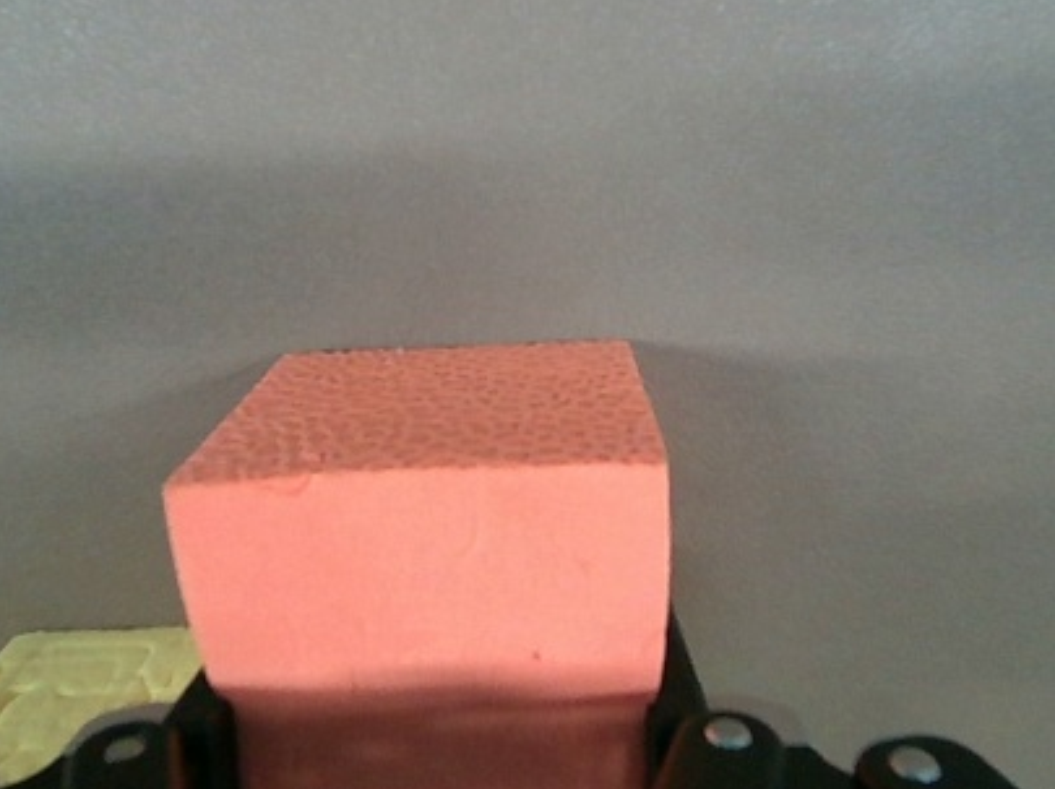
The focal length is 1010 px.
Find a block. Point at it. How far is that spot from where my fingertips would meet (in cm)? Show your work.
Where the fingertips would meet: at (458, 636), depth: about 16.4 cm
Block: at (418, 519), depth: about 11.8 cm
Ahead = object depth - fingertip depth = 11.8 - 16.4 = -4.6 cm
Right of the fingertips: about -0.2 cm
Down from the fingertips: about -3.0 cm
Straight-line distance = sqrt(ahead^2 + right^2 + down^2) = sqrt((-4.6)^2 + (-0.2)^2 + (-3.0)^2) = 5.5 cm
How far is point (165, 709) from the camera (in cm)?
13.4
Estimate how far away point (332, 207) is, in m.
0.171
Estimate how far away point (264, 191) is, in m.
0.171
